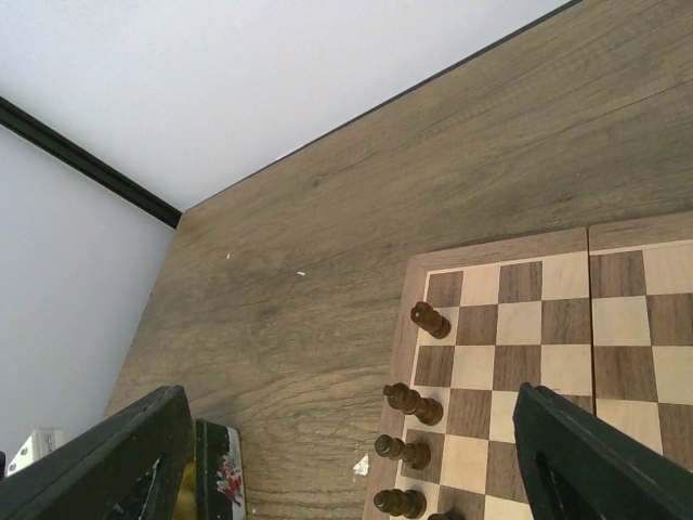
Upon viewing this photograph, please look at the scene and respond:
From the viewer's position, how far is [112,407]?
25.20 inches

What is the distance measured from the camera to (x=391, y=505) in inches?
9.57

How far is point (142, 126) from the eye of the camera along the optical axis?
27.63 inches

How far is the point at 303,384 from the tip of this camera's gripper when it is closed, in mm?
337

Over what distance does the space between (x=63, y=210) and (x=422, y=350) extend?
712mm

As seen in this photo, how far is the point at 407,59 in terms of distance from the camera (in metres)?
0.554

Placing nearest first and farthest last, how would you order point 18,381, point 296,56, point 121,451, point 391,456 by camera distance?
1. point 121,451
2. point 391,456
3. point 296,56
4. point 18,381

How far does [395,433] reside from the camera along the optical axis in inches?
11.95

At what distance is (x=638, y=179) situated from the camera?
12.10 inches

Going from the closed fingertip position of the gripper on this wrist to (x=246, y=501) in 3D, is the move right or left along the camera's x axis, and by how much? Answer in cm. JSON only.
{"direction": "left", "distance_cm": 9.3}

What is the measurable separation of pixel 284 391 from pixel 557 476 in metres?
0.376

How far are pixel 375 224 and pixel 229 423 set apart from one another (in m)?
0.268

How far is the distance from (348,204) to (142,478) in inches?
17.89

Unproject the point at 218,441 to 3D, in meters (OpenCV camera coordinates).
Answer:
(-0.121, 0.175, 0.404)

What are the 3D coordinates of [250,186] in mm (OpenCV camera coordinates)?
(-158, -123, 713)

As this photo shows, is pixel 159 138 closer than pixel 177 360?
No

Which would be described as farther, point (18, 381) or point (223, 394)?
point (18, 381)

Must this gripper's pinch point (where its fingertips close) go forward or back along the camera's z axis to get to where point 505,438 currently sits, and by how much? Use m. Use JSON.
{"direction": "forward", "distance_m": 0.161}

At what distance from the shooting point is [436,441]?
0.282 meters

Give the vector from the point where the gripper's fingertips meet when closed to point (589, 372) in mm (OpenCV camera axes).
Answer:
(142, 31, 149)

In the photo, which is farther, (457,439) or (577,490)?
(457,439)

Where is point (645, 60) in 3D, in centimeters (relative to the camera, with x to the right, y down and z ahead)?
(25.4, -16.8, 35.3)

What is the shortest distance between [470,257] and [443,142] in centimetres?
18.0

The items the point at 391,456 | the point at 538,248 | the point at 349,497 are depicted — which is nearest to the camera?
the point at 391,456

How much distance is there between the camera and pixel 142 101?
0.658 meters

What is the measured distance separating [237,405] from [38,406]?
396 millimetres

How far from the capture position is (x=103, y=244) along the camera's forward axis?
77.8 cm
